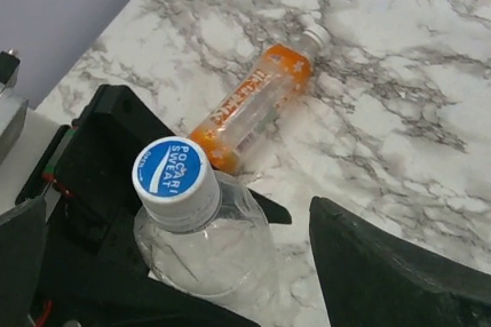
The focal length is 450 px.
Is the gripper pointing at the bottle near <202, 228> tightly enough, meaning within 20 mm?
no

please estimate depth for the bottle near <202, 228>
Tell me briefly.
Roughly 181 mm.

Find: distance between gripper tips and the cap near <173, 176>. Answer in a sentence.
It measures 19 mm.

